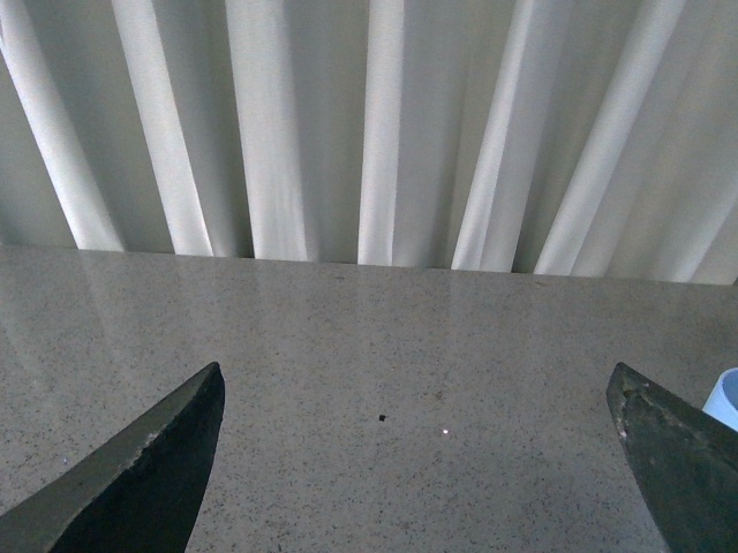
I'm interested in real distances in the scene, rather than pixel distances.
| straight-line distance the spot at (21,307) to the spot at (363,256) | 449 mm |
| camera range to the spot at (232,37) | 513 mm |
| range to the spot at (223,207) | 655 mm |
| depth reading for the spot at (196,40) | 536 mm |
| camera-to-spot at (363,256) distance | 681 mm |
